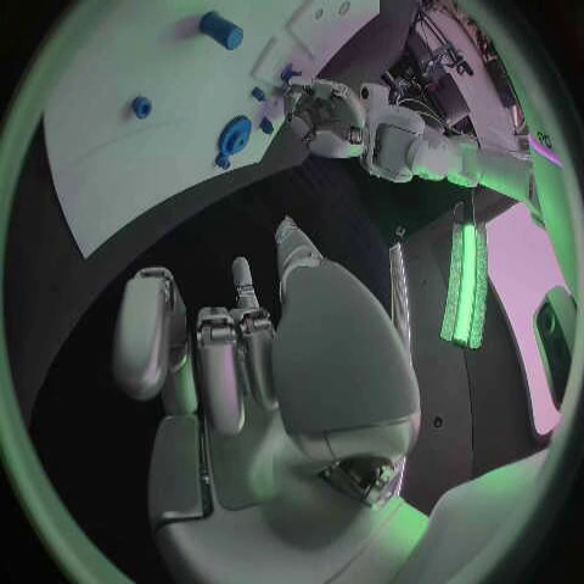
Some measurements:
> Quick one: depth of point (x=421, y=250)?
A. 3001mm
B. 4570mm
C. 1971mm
C
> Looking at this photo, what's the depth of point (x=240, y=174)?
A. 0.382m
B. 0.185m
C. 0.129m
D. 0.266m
A
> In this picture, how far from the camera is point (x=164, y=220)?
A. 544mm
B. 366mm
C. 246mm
C
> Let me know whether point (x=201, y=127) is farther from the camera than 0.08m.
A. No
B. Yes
B
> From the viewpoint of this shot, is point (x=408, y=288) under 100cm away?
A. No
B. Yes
A
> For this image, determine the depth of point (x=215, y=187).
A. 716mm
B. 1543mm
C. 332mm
C
